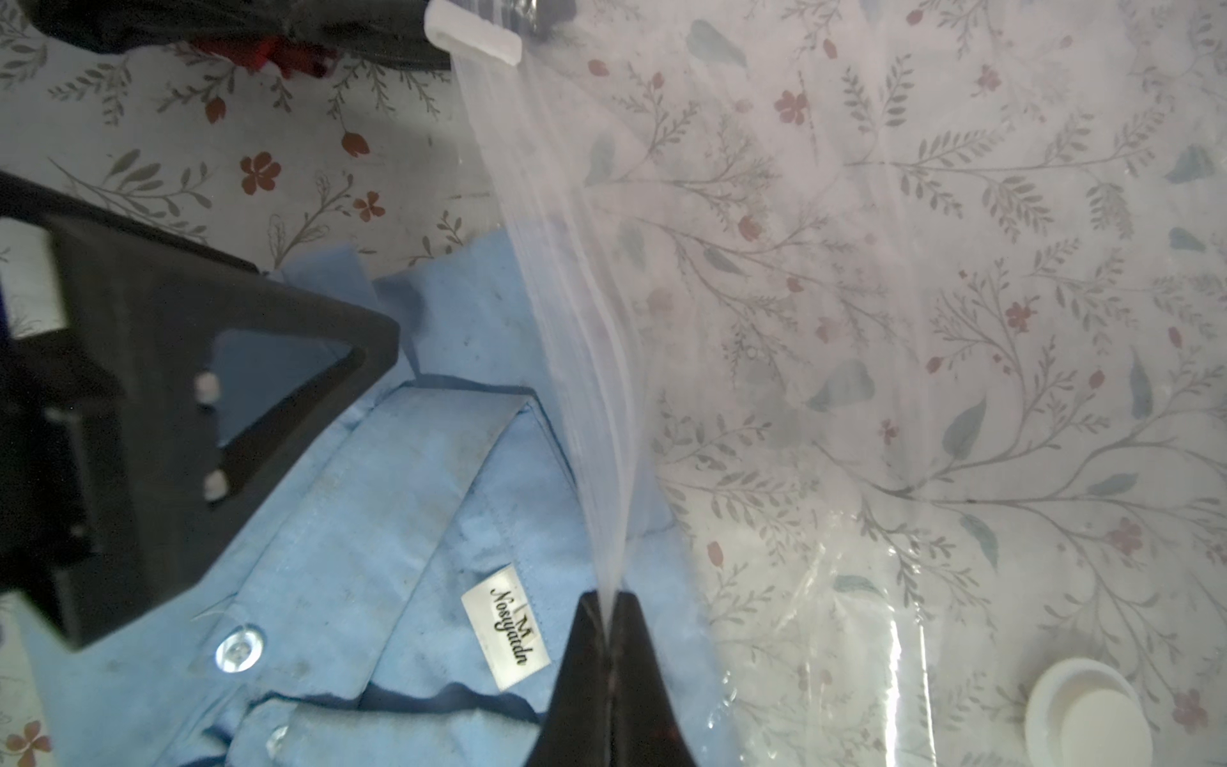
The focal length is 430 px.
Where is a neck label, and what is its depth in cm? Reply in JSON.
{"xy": [508, 627], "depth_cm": 15.4}
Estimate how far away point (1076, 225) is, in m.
0.216
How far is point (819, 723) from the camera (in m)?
0.180
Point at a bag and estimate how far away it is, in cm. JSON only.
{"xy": [862, 332], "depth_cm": 19.9}
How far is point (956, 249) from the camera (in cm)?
20.8
